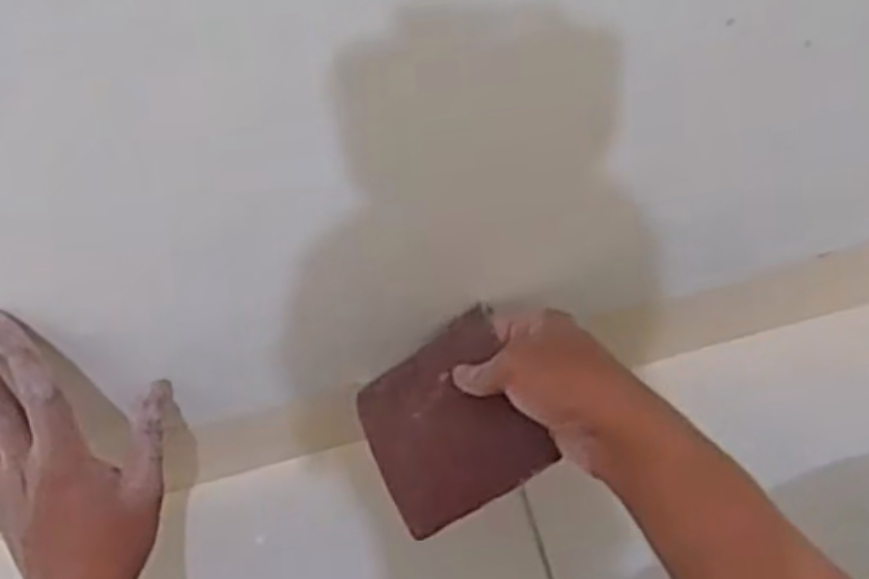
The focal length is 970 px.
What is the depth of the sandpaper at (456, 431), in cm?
57.9
